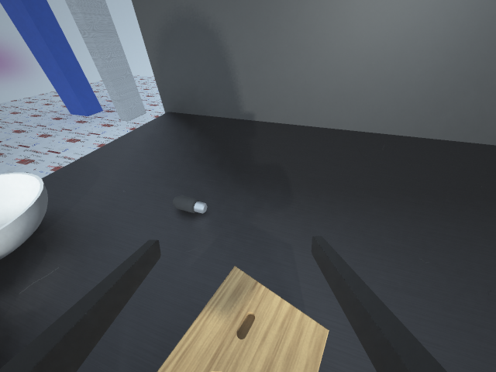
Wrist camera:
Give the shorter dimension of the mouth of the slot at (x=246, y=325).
0.6 centimetres
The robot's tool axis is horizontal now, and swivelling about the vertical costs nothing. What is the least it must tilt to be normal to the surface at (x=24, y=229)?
28 deg
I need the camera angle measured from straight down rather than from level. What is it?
50 deg
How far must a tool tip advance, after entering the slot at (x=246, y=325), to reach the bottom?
0.5 centimetres
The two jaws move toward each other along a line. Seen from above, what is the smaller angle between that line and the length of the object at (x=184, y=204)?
19 deg
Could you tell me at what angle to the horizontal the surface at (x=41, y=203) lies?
71 deg
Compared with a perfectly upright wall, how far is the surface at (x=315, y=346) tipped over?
90 deg
